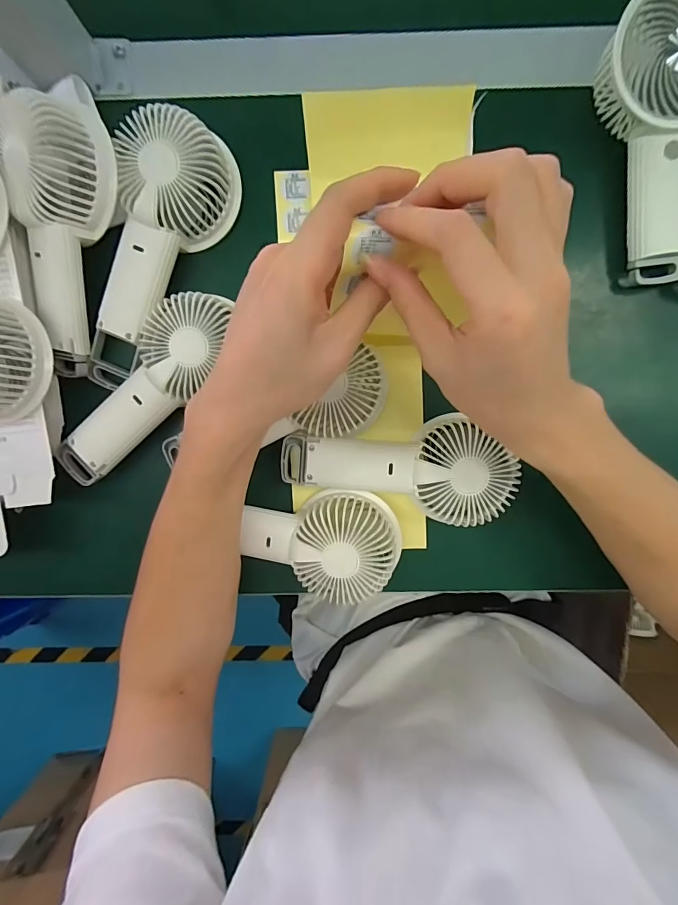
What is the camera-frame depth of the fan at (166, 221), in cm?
30.3
